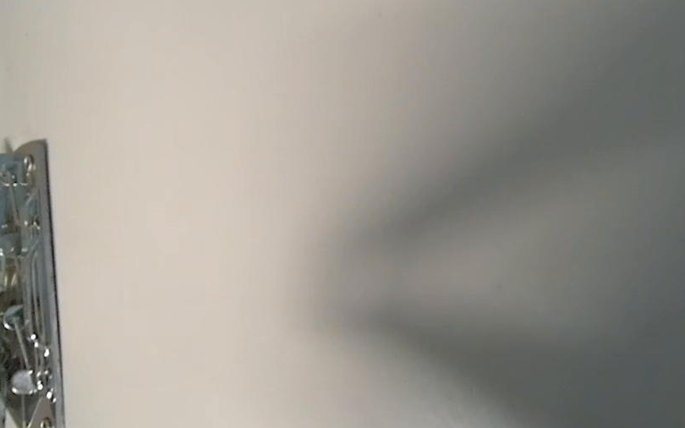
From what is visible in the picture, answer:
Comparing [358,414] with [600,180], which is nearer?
[600,180]

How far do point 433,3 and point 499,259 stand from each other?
0.145ft

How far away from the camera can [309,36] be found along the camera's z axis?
0.12 metres

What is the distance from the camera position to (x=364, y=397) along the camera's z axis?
11.9cm

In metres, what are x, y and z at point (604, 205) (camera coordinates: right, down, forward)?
(0.041, -0.001, 0.088)

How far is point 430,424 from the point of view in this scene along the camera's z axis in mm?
111

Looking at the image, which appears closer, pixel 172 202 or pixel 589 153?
pixel 589 153

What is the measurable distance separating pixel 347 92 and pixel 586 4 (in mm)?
47

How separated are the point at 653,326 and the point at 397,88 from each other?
5.6 cm

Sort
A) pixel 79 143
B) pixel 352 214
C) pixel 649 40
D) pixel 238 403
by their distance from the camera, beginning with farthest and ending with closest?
pixel 79 143
pixel 238 403
pixel 352 214
pixel 649 40

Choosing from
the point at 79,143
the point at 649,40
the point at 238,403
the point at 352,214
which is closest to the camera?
the point at 649,40

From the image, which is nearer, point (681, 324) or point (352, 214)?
point (681, 324)

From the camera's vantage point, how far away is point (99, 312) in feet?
0.58

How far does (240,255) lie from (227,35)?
49 mm

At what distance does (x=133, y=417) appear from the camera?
16.9 cm

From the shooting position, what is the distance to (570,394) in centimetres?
9.4

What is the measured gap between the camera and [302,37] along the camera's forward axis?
0.12 m

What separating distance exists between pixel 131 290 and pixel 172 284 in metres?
0.02

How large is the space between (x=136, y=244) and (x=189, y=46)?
0.180ft

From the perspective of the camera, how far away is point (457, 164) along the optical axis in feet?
0.33

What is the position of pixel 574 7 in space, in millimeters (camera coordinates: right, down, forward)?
(37, -31, 87)

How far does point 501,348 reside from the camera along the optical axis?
0.10 metres

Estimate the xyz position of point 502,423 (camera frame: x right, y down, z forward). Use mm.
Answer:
(28, 34, 102)
